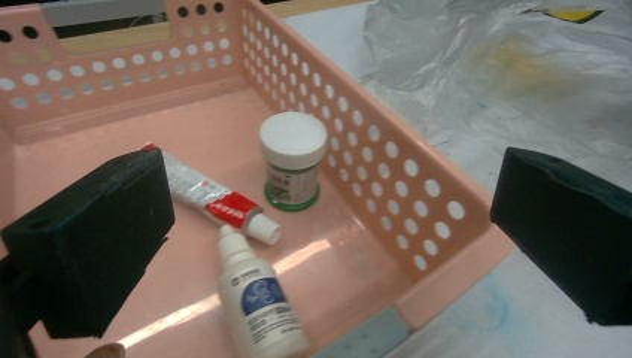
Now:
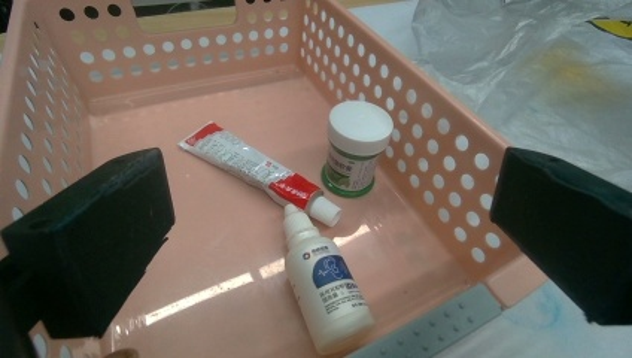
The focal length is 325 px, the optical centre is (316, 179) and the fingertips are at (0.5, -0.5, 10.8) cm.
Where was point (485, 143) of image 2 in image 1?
[411, 149]
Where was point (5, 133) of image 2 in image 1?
out of view
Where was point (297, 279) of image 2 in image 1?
[227, 307]
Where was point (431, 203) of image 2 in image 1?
[374, 211]
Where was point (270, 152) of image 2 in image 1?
[210, 170]
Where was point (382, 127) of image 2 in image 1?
[314, 138]
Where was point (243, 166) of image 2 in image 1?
[178, 188]
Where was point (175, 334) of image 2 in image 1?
out of view
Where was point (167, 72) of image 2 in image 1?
[101, 93]
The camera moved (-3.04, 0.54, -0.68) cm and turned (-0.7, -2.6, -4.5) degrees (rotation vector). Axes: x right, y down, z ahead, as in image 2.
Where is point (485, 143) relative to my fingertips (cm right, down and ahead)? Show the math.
Match in image 1: (411, 149)
Lens distortion: small
Without the rotation = (411, 149) rotated by (0.7, 2.6, 4.5) degrees = (430, 153)
Shift in x = 430 − 485 = -55 px
Pixels from centre = 430 − 316 = 114 px
Depth = (focal length × move right − pixels from centre × move ahead) ÷ shift = (325 × (-3.04) − 114 × (-0.68)) ÷ (-55) = (-988 − (-77.52)) ÷ (-55) = -910.48 ÷ (-55) = 16.6 cm
Right of the camera = (x − centre x) × depth ÷ focal length = (485 − 316) × 16.6 ÷ 325 = 8.6 cm
Down from the camera = (y − centre y) × depth ÷ focal length = (143 − 179) × 16.6 ÷ 325 = -1.8 cm
Offset = (right, down, depth) − fingertips = (8.6, -1.8, 16.6) − (0.5, -0.5, 10.8) = (8.1, -1.3, 5.8) cm
Is that point where the fingertips would close? no
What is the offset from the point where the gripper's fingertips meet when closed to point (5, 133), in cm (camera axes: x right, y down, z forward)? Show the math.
Match in image 1: out of view, so can't triangulate
Estimated depth ≈ 13.2 cm
Right of the camera ≈ -12.8 cm
Down from the camera ≈ -1.9 cm
Offset = (right, down, depth) − fingertips = (-12.8, -1.9, 13.2) − (0.5, -0.5, 10.8) = (-13.3, -1.4, 2.4) cm
Is that point where the fingertips would close? no
